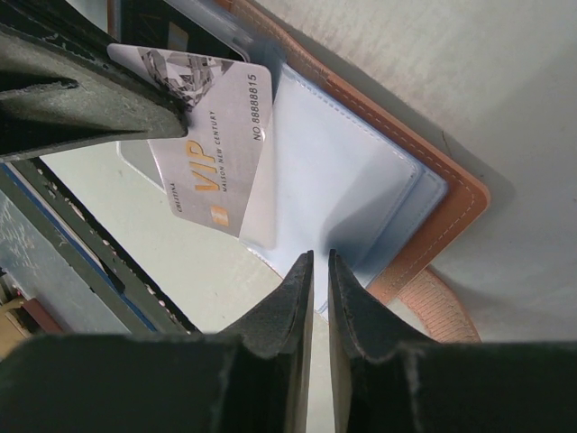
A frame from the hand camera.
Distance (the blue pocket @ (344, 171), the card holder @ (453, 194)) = 3.3 centimeters
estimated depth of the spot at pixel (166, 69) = 12.9 centimeters
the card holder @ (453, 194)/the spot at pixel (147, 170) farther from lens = the spot at pixel (147, 170)
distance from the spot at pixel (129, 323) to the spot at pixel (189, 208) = 26.3 centimeters
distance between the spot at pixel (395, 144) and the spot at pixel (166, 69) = 7.7 centimeters
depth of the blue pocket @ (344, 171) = 12.1 centimeters
